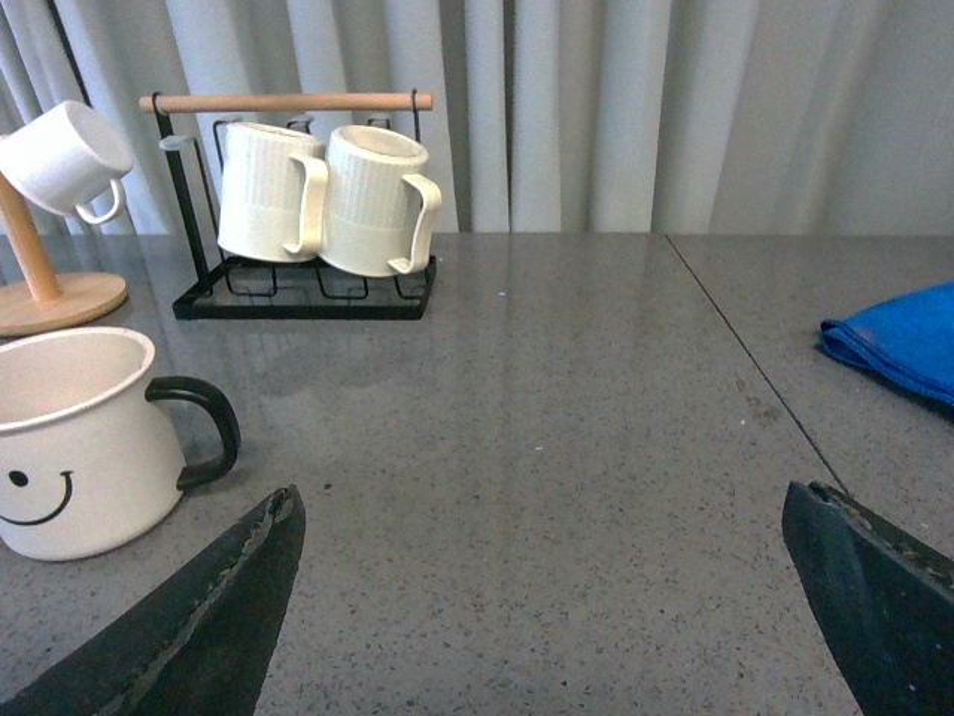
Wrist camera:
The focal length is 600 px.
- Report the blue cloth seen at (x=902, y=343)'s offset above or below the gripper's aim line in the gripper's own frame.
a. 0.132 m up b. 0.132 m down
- b. 0.132 m down
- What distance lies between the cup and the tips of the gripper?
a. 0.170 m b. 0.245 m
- b. 0.245 m
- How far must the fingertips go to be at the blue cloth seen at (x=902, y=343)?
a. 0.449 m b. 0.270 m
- a. 0.449 m
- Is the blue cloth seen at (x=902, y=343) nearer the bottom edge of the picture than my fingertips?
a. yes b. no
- b. no
